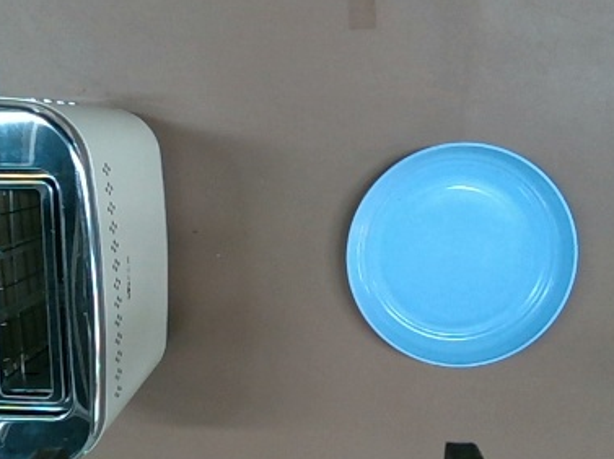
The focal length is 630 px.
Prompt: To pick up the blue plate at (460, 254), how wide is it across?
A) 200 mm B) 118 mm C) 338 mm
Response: A)

